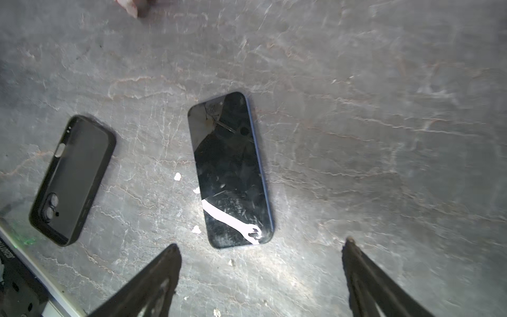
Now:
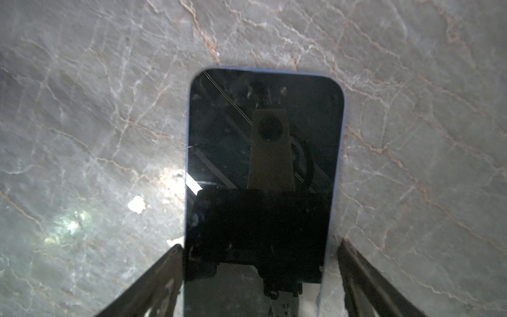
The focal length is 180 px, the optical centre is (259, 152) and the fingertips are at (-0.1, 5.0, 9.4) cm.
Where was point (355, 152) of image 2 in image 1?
[264, 117]
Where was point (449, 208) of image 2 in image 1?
[321, 127]
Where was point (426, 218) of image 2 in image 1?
[310, 136]
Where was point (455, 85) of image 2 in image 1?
[299, 71]
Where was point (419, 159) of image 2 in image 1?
[296, 109]
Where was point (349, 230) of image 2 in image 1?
[275, 155]
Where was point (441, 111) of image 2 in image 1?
[297, 84]
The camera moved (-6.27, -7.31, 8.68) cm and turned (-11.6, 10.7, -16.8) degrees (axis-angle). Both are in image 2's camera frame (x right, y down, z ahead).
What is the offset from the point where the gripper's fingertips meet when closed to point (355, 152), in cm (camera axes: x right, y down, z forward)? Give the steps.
Same point in image 1: (264, 117)
Lens distortion: small
Without the rotation = (264, 117) rotated by (11.6, -10.7, 16.8) degrees = (246, 75)
Disparity in x = 246 - 355 = -109 px
Pixels from centre = 246 - 259 = -13 px
Depth = (focal length * move right - pixels from centre * move ahead) / disparity = (180 * (-6.27) - (-13) * 8.68) / (-109) = (-1128.6 - (-112.84)) / (-109) = -1015.76 / (-109) = 9.3 cm
Right of the camera = (x - centre x) * depth / focal length = (355 - 259) * 9.3 / 180 = 5.0 cm
Down from the camera = (y - centre y) * depth / focal length = (152 - 152) * 9.3 / 180 = 0.0 cm
From the fingertips = (right, down, depth) - fingertips = (5.0, 0.0, 9.3) - (-0.1, 5.0, 9.4) = (5.1, -5.0, -0.1) cm
Between the fingers? no
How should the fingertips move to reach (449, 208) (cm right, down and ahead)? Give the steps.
Same point in image 1: (321, 127)
Lens distortion: small
Without the rotation = (321, 127) rotated by (11.6, -10.7, 16.8) degrees = (297, 105)
Disparity in x = 297 - 449 = -152 px
Pixels from centre = 297 - 259 = 38 px
Depth = (focal length * move right - pixels from centre * move ahead) / disparity = (180 * (-6.27) - 38 * 8.68) / (-152) = (-1128.6 - 329.84) / (-152) = -1458.44 / (-152) = 9.6 cm
Right of the camera ~ 10.2 cm
Down from the camera ~ 2.8 cm
From the fingertips = (right, down, depth) - fingertips = (10.2, 2.8, 9.6) - (-0.1, 5.0, 9.4) = (10.3, -2.2, 0.2) cm
Between the fingers? no
